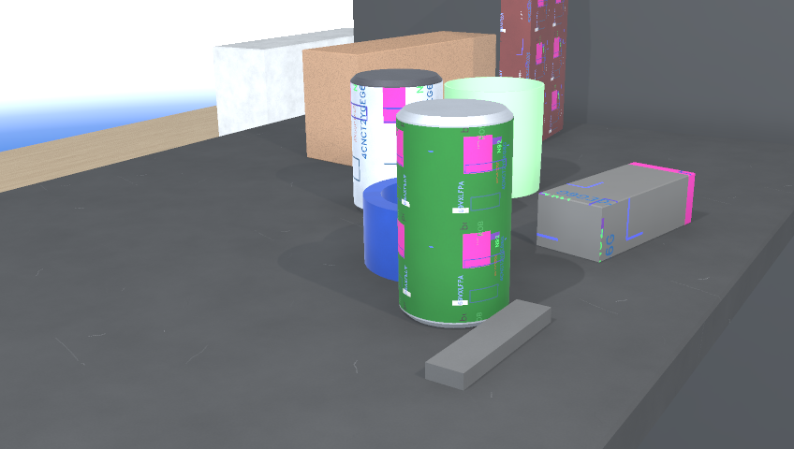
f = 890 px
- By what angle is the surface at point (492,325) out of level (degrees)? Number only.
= 0
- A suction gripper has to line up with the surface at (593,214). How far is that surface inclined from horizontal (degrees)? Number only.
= 90
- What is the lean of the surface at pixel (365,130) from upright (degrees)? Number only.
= 0
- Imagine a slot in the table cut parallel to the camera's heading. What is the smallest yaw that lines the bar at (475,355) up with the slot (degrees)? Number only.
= 35
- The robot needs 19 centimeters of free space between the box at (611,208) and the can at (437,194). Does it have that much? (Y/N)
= N
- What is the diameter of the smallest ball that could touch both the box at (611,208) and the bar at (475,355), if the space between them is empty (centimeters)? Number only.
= 11
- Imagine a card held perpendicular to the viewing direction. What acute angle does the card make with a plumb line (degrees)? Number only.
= 18
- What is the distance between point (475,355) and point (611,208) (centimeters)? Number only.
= 20
